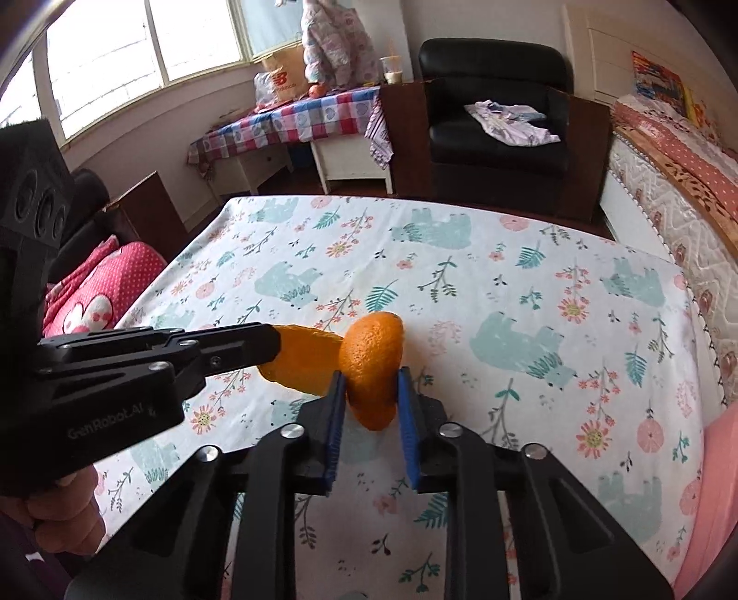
Q1. In the actual world, the spot at pixel (210, 154) is how far from the spot at pixel (466, 170)? (Unit: cm) Leave out the unit.
A1. 147.8

Q2. In the actual world, the spot at pixel (456, 67) is how far from the spot at pixel (361, 143)? (Unit: cm) Leave out the unit.
A2. 69.7

Q3. In the actual world, the spot at pixel (144, 340) is how far from the spot at pixel (428, 275)? (Unit: cm) Leave out the unit.
A3. 17.9

Q4. What's nearer the camera in this picture, the spot at pixel (361, 143) or the spot at pixel (466, 170)?
A4. spot at pixel (466, 170)

